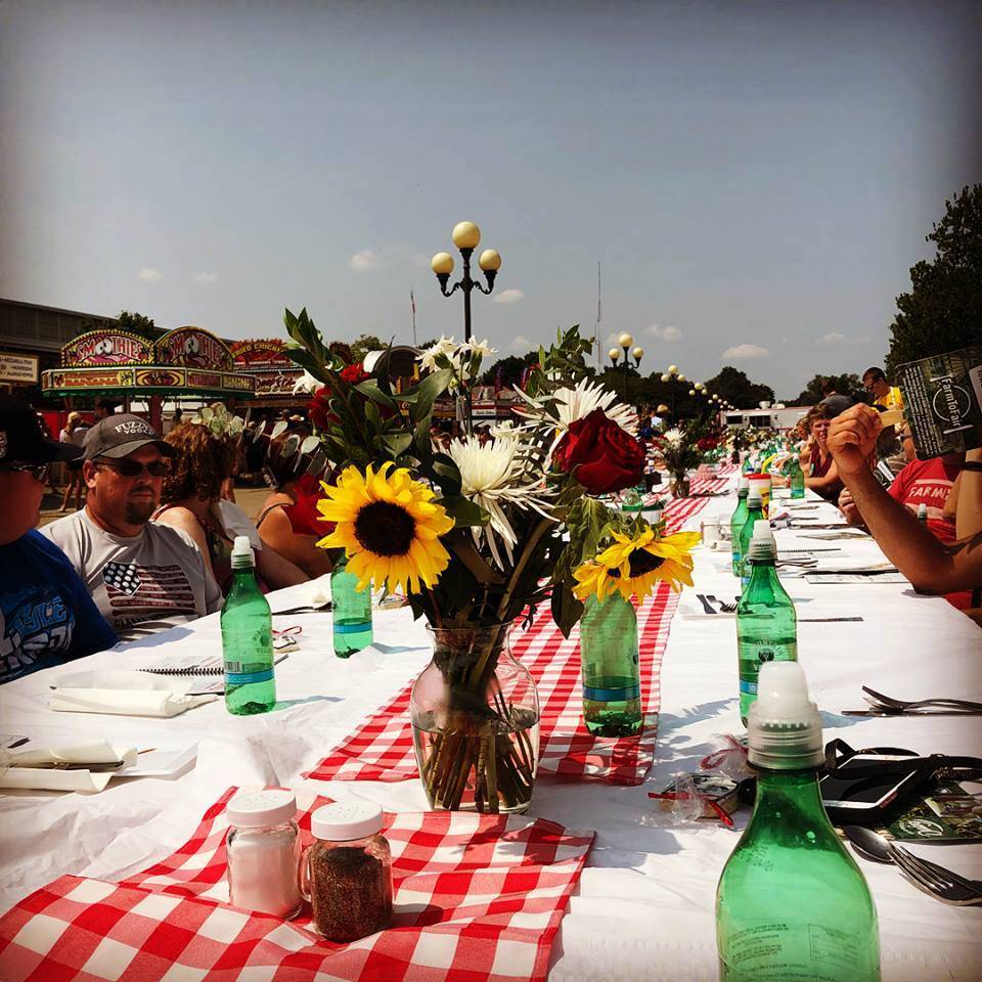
Input: Q: distance between pixel (967, 840) and the clear glass vase at (476, 722)? Round it.
Output: 56 cm.
Input: Measure how far pixel (241, 698) and pixel (10, 480) are from each other. Round it.
Output: 67 cm.
Input: Work out how far the clear glass vase at (476, 722) is from the camera's viewpoint. Round it.
Output: 160 cm.
Input: I'm trying to tell which is farther from the camera, pixel (10, 480) or pixel (967, 840).
Output: Pixel (10, 480).
